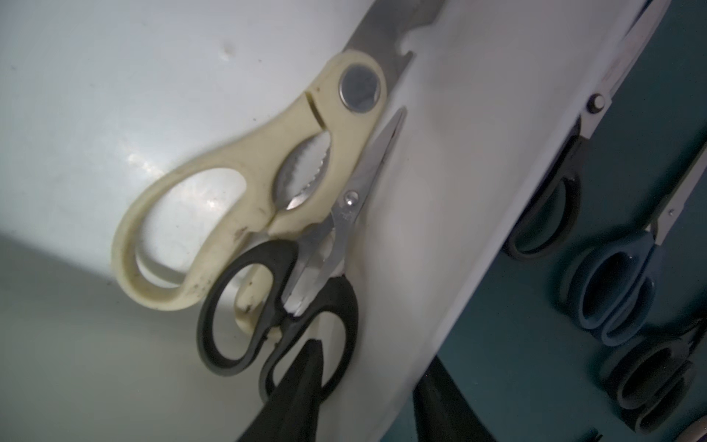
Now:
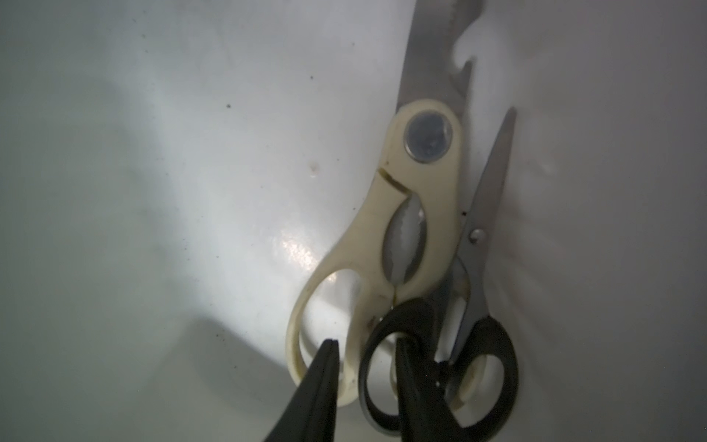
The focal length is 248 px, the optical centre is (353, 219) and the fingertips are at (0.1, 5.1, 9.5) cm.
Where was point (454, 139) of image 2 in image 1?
[377, 105]
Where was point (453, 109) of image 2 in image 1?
[386, 81]
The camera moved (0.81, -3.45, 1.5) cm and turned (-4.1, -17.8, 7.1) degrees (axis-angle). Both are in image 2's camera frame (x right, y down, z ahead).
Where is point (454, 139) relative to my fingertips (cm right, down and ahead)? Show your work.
In image 1: (377, 105)
Lens distortion: small
Without the rotation = (377, 105) rotated by (4.1, 17.8, -7.1) degrees = (445, 65)
Parallax in y = 65 - 139 = -74 px
Pixels from centre = 65 - 219 = -154 px
Depth = (focal length × move down - pixels from centre × move ahead) / parallax = (248 × (-3.45) - (-154) × 1.5) / (-74) = (-855.6 - (-231)) / (-74) = -624.6 / (-74) = 8.4 cm
Right of the camera ≈ 3.4 cm
Down from the camera ≈ -2.5 cm
From the fingertips = (right, down, depth) - fingertips = (3.4, -2.5, 8.4) - (0.1, 5.1, 9.5) = (3.3, -7.6, -1.1) cm
If I closed now, would that point be between the fingertips? no
